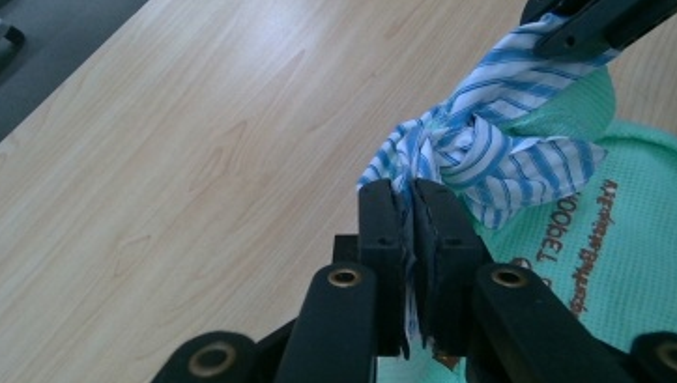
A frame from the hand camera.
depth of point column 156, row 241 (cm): 26.4
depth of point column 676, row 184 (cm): 19.5
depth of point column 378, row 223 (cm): 8.5
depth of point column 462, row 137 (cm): 12.6
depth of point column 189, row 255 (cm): 25.4
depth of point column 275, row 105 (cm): 29.1
